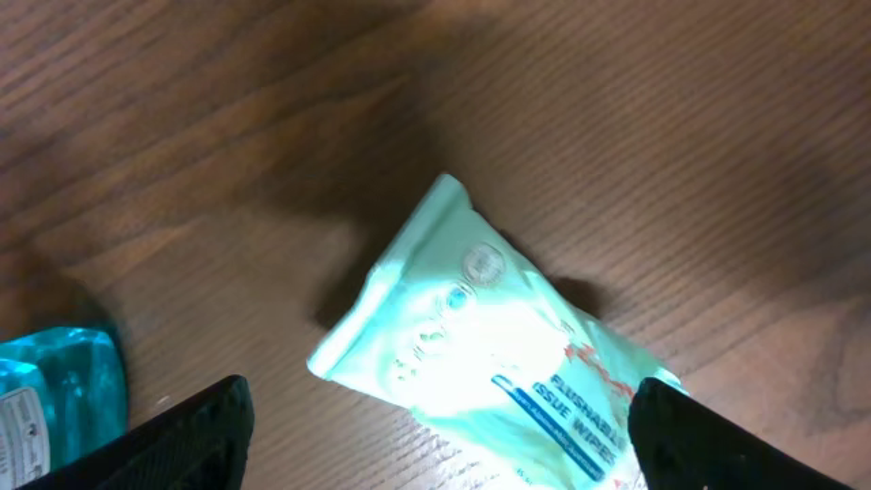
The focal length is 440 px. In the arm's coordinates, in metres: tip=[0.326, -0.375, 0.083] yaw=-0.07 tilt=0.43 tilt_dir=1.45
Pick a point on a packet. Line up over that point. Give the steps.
Packet: pixel (460, 340)
Where the gripper would land: (431, 334)
Gap right in the image ≈ 0.011 m
Gap up in the image ≈ -0.002 m
Image right, in the arm's axes = (cos(yaw), sin(yaw)) = (cos(-0.07), sin(-0.07)) = (0.998, -0.070)
Image up, in the arm's axes = (-sin(yaw), cos(yaw)) = (0.070, 0.998)
Move = gap right × image right + gap up × image up = 0.011 × (0.998, -0.070) + (-0.002) × (0.070, 0.998) = (0.011, -0.003) m
Target = tip + move = (0.326, -0.375) + (0.011, -0.003) = (0.337, -0.378) m
Length of the move = √(0.011² + (-0.003)²) = 0.011 m
Lined up to begin with (within 0.02 m)? 0.011 < 0.02, so yes
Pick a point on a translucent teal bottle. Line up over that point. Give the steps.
Translucent teal bottle: pixel (61, 372)
Where the gripper would land: (431, 334)
Gap right in the image ≈ -0.129 m
Gap up in the image ≈ -0.014 m
Image right, in the arm's axes = (cos(yaw), sin(yaw)) = (cos(-0.07), sin(-0.07)) = (0.998, -0.070)
Image up, in the arm's axes = (-sin(yaw), cos(yaw)) = (0.070, 0.998)
Move = gap right × image right + gap up × image up = -0.129 × (0.998, -0.070) + (-0.014) × (0.070, 0.998) = (-0.130, -0.005) m
Target = tip + move = (0.326, -0.375) + (-0.130, -0.005) = (0.196, -0.380) m
Length of the move = √((-0.130)² + (-0.005)²) = 0.130 m
Lined up to begin with (within 0.02 m)? 0.130 ≥ 0.02, so no
